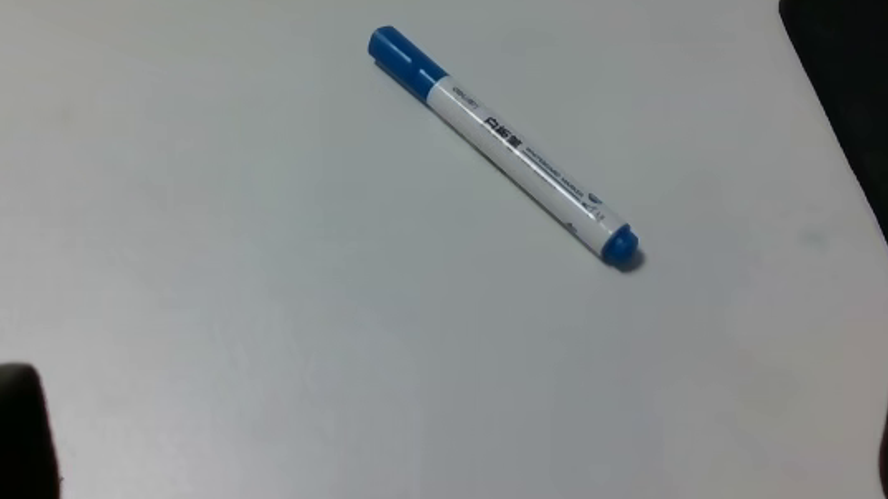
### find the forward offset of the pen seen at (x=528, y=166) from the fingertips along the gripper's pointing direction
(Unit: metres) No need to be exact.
0.25 m

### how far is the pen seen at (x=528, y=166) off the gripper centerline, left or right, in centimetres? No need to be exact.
right: 4 cm

